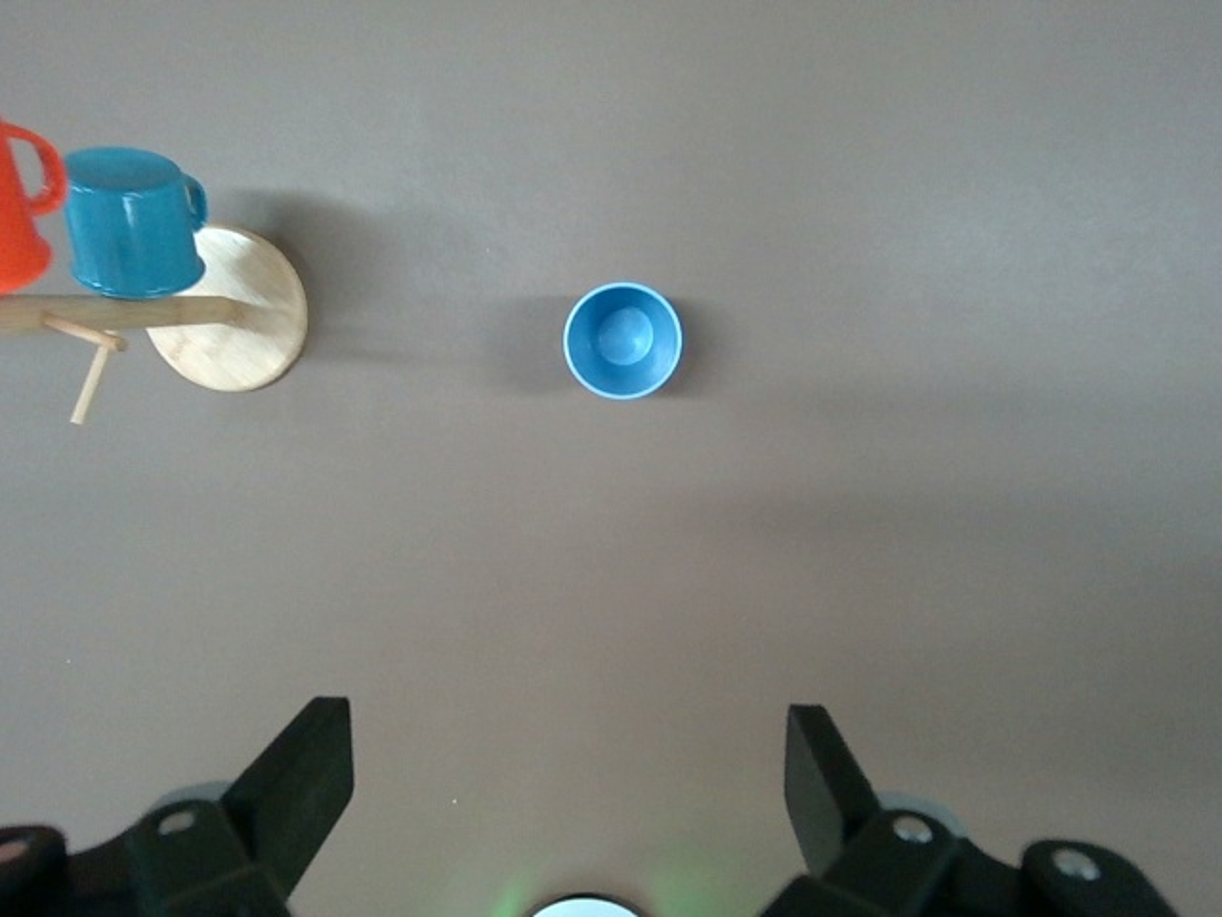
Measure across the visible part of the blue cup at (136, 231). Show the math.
True size ≈ 8.9 cm
Edges: (136, 149), (136, 298)
Size in the image = 298 − 149 = 149 px
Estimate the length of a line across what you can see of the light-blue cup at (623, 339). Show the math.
True size ≈ 8.5 cm
Edges: (623, 283), (623, 398)
Size in the image = 398 − 283 = 115 px
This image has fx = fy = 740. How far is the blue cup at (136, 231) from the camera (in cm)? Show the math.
Depth = focal length × true size ÷ size in the image = 740 × 8.9 ÷ 149 = 44.2 cm
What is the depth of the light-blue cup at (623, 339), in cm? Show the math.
Depth = focal length × true size ÷ size in the image = 740 × 8.5 ÷ 115 = 54.7 cm
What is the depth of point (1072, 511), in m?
0.624
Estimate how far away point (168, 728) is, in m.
0.677
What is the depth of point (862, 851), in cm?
10.1
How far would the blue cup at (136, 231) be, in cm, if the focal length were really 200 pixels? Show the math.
Depth = focal length × true size ÷ size in the image = 200 × 8.9 ÷ 149 = 11.9 cm
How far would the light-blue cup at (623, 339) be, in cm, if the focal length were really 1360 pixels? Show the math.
Depth = focal length × true size ÷ size in the image = 1360 × 8.5 ÷ 115 = 100.5 cm
